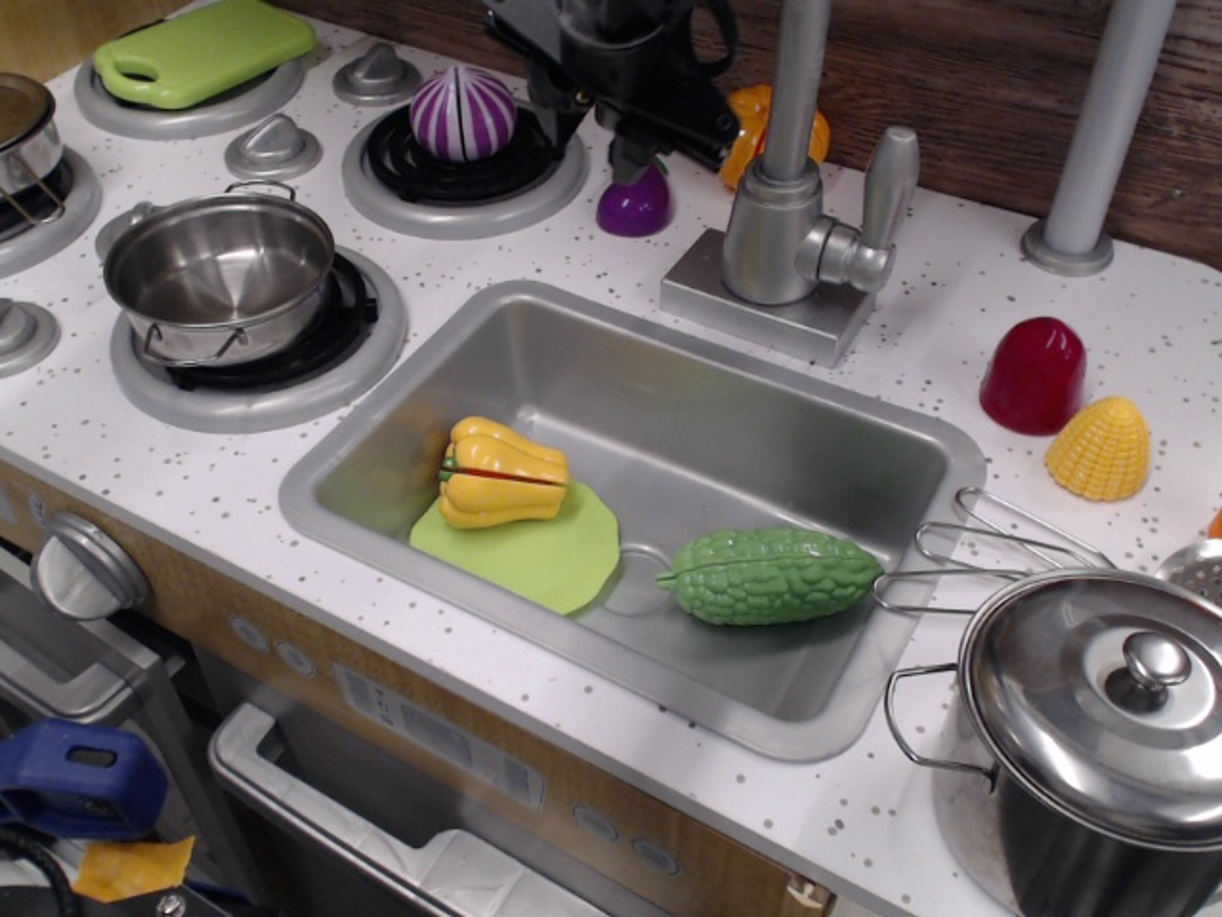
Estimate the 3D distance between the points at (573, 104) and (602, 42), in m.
0.096
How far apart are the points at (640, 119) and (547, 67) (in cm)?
3.8
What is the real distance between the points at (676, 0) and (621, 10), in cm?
1.6
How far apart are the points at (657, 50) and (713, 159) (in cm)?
4.5
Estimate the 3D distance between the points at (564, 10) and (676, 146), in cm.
8.1
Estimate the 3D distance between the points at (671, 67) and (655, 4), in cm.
7.6
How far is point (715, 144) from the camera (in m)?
0.399
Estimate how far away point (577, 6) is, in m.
0.353
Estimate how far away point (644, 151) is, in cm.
41.6
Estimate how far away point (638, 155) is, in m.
0.422
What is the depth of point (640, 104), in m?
0.397
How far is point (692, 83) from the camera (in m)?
0.400
